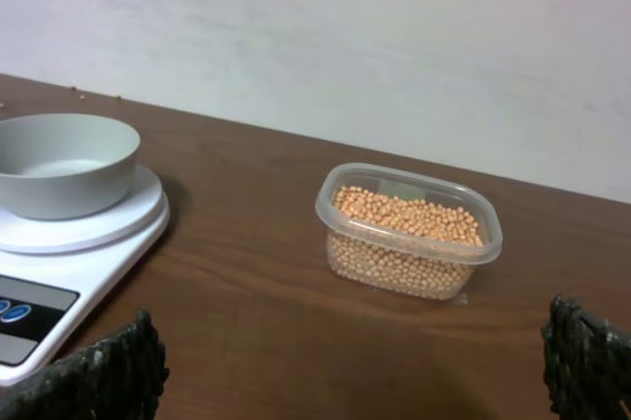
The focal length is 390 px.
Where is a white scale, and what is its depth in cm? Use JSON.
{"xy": [46, 266], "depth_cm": 27.7}
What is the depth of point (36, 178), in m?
0.261
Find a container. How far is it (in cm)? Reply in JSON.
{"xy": [402, 262], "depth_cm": 31.6}
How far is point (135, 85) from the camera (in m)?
0.602
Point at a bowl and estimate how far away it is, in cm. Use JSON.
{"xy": [49, 162], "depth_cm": 35.1}
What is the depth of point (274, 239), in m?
0.382
